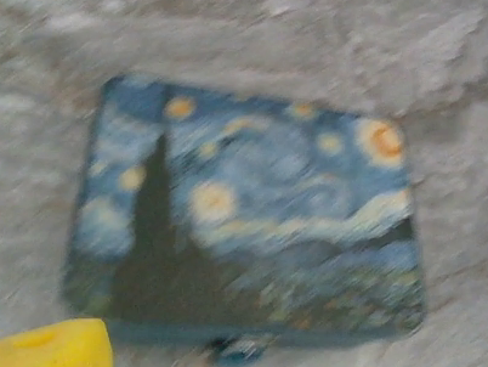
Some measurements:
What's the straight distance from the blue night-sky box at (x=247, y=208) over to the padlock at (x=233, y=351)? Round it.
8 centimeters
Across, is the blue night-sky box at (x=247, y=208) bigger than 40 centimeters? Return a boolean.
false
